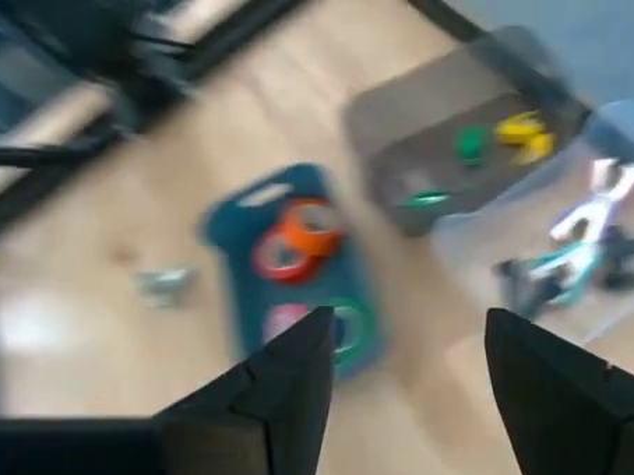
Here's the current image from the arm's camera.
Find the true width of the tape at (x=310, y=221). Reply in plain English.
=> From the image, the width of the tape at (x=310, y=221) is estimated at 2.3 in.
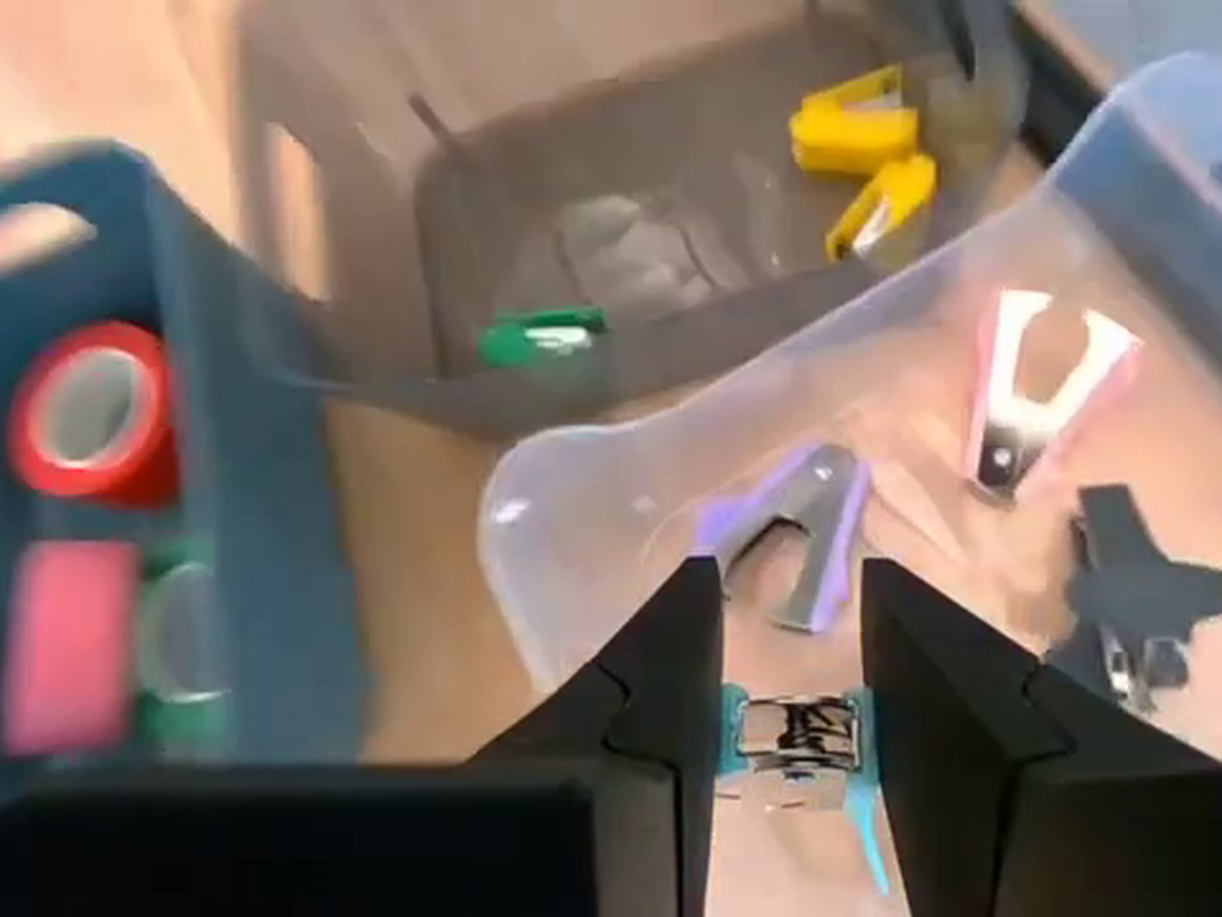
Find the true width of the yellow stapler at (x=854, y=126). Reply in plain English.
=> From the image, the width of the yellow stapler at (x=854, y=126) is estimated at 1.5 in.
